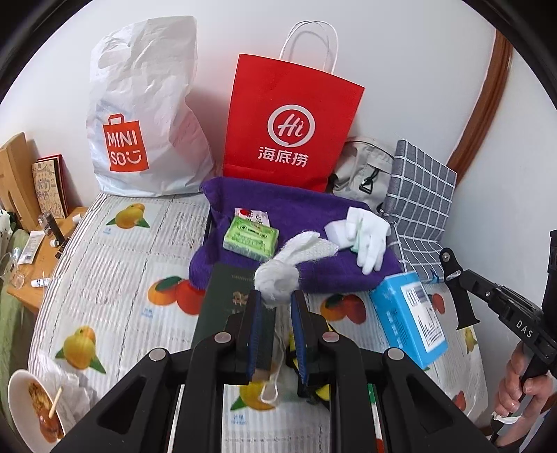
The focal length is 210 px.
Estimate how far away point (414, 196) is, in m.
0.400
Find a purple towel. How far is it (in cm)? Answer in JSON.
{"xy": [295, 209], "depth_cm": 42.7}
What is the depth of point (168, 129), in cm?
24.6
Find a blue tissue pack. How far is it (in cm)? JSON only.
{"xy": [410, 324], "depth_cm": 24.6}
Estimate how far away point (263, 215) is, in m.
0.384
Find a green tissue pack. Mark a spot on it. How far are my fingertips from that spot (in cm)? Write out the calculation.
Where the fingertips would meet: pixel (274, 297), depth ≈ 13.1 cm
Green tissue pack: pixel (252, 239), depth ≈ 30.7 cm
Ahead = object depth - fingertip depth = 30.7 - 13.1 = 17.6 cm
Right of the fingertips ≈ -3.2 cm
Down from the fingertips ≈ -3.8 cm
Total distance = √(ahead² + right² + down²) = √(17.6² + (-3.2)² + (-3.8)²) = 18.3 cm
